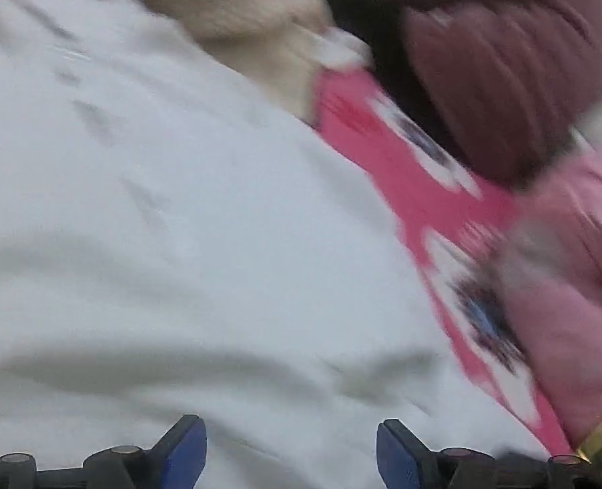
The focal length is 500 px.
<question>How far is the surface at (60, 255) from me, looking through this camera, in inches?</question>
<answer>8.5 in.</answer>
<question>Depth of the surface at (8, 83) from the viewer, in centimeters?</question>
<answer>26.9 cm.</answer>
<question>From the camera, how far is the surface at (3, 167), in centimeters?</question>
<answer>22.6 cm.</answer>
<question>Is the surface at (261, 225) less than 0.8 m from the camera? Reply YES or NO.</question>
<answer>YES.</answer>
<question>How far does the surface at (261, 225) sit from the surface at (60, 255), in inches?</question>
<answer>5.6 in.</answer>
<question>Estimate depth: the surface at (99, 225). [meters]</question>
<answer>0.242 m.</answer>
